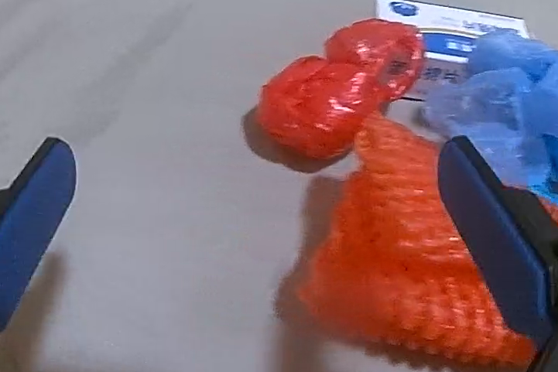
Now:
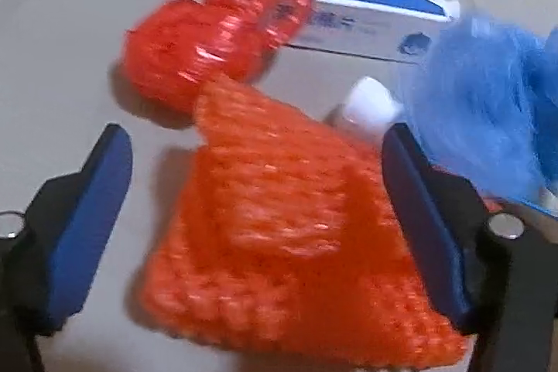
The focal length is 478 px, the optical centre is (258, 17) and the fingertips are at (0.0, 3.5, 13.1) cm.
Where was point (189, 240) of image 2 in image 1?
[345, 249]
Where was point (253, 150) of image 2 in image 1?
[404, 177]
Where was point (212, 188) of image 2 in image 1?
[370, 206]
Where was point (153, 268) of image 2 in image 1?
[310, 271]
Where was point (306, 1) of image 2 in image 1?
[419, 57]
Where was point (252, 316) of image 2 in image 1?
[396, 308]
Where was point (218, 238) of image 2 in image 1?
[372, 246]
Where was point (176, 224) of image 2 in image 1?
[333, 236]
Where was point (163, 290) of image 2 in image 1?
[318, 288]
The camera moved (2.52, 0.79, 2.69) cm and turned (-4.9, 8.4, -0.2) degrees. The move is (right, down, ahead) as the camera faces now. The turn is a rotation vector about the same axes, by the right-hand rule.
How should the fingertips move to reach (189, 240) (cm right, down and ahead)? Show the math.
Same point in image 1: (345, 249)
Lens distortion: too large to triangulate
Estimated depth ≈ 12.5 cm
Right of the camera ≈ -2.0 cm
Down from the camera ≈ 6.4 cm
Offset = (right, down, depth) − fingertips = (-2.0, 6.4, 12.5) − (0.0, 3.5, 13.1) = (-2.0, 2.9, -0.6) cm
Would closing now pinch that exact spot? no
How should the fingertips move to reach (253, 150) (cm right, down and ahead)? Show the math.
Same point in image 1: (404, 177)
Lens distortion: too large to triangulate
Estimated depth ≈ 12.8 cm
Right of the camera = (x − centre x) × depth ÷ focal length = (253 − 258) × 12.8 ÷ 478 = -0.1 cm
Down from the camera = (y − centre y) × depth ÷ focal length = (150 − 17) × 12.8 ÷ 478 = 3.6 cm
Offset = (right, down, depth) − fingertips = (-0.1, 3.6, 12.8) − (0.0, 3.5, 13.1) = (-0.1, 0.1, -0.3) cm
Would closing now pinch that exact spot? yes
